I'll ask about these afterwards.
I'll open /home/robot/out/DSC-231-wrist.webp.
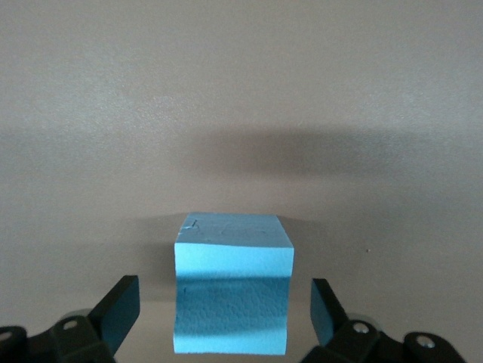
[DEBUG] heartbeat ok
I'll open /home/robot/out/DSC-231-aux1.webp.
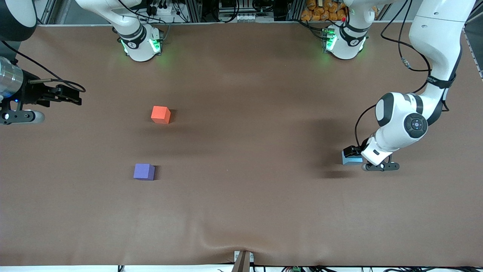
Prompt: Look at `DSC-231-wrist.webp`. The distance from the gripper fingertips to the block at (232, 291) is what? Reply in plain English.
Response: It's 0.021 m.

